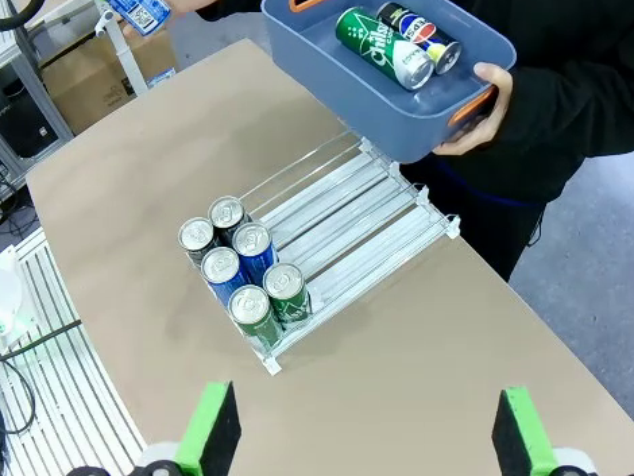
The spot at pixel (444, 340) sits 69.5 cm from the camera.
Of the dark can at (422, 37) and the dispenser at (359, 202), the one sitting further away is the dispenser.
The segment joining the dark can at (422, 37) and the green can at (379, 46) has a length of 5.5 cm.
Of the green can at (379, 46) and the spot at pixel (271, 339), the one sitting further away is the spot at pixel (271, 339).
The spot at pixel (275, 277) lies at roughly 61.3 cm from the camera.
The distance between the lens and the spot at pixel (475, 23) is 52.8 cm.
